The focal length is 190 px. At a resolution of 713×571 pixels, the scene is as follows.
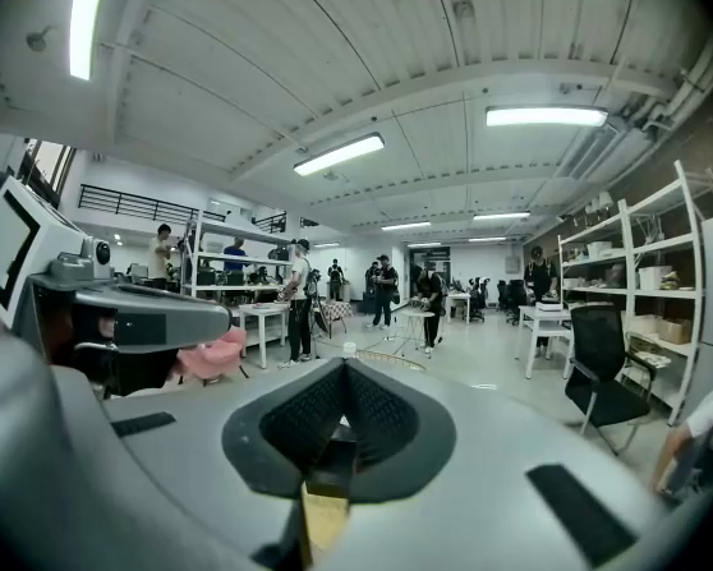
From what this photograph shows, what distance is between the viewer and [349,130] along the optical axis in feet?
6.182

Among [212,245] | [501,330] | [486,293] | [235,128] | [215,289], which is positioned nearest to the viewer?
[235,128]

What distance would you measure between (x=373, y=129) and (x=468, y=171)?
5.964ft

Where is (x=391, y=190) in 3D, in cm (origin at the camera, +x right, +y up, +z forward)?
(68.6, 177.8, 336.5)

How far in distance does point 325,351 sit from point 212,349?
69.00 inches

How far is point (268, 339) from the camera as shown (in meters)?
3.062

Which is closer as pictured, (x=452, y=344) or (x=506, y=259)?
(x=452, y=344)

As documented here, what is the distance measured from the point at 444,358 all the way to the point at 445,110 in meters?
3.247

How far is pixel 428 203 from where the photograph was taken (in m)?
4.084

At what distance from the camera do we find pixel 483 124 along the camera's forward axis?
156.4cm

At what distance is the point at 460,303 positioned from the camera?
5.504 metres

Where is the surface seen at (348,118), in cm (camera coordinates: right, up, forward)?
(-5.9, 162.3, 147.4)

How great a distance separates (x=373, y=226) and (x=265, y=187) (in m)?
3.235

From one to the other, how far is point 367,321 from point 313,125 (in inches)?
179.96

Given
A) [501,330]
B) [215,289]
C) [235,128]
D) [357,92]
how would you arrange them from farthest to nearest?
[501,330], [215,289], [235,128], [357,92]

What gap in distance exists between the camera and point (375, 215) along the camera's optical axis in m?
4.983

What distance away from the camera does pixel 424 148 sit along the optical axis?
2.200 m

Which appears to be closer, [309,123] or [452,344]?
[309,123]

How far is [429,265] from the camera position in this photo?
5909 millimetres

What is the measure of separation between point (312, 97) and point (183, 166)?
2412 millimetres

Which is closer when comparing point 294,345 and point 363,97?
point 363,97

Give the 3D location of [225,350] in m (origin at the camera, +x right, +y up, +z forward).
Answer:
(-1.330, -0.702, 1.709)

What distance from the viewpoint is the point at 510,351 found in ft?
8.883
